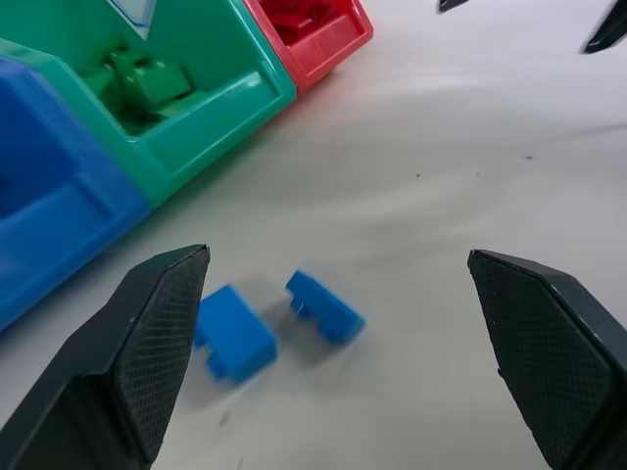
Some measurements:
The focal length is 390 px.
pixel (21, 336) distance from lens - 15.0 centimeters
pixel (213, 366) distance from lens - 13.8 centimeters
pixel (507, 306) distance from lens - 8.5 centimeters
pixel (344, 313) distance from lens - 14.3 centimeters
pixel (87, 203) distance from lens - 14.5 centimeters
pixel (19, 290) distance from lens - 12.6 centimeters
